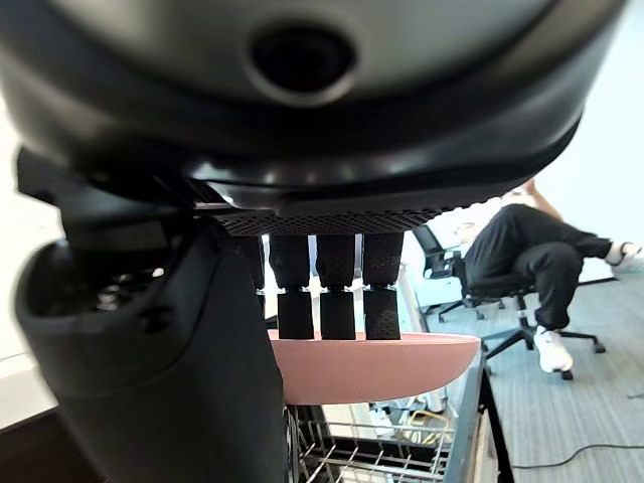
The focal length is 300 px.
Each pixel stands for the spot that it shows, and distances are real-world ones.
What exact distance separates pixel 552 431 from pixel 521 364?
454 mm

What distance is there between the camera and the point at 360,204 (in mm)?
64

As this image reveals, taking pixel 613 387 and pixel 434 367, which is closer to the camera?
pixel 434 367

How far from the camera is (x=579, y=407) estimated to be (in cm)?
105.4

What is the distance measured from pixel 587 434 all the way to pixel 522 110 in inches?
52.90

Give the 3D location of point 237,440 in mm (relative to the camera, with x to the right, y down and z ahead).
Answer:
(-17, 39, 63)

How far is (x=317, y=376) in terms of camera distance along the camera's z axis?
0.340ft

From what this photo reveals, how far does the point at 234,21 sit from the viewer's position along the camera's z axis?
0.123ft

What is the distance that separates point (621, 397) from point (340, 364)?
145.6cm

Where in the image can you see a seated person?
[523,252]

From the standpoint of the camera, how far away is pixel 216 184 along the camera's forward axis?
0.182ft

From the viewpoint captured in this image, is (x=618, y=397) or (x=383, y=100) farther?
(x=618, y=397)

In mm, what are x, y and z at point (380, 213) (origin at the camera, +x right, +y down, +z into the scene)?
(15, -10, 77)

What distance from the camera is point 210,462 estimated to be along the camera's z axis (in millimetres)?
60

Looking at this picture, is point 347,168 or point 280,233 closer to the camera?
point 347,168

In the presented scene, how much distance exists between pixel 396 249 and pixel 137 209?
91mm

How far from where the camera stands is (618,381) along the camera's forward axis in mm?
1097

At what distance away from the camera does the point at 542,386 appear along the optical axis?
4.017ft
